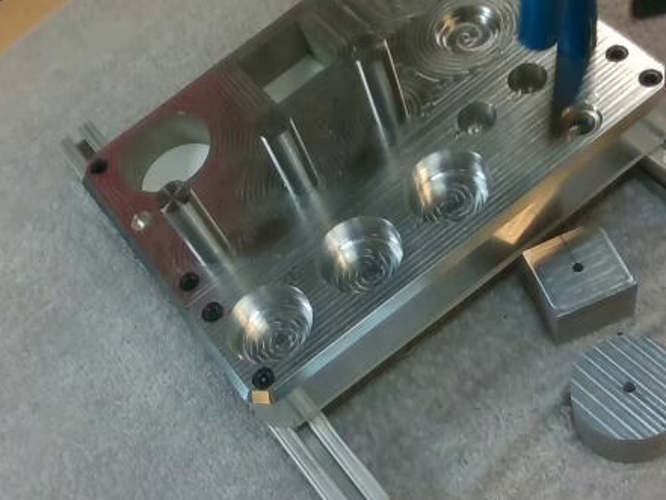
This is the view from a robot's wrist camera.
The grey square block measures 42 millimetres across.
The grey disc has a depth from the camera of 396 millimetres.
The grey square block at pixel <582, 284> and the grey disc at pixel <629, 382> are 53 millimetres apart.
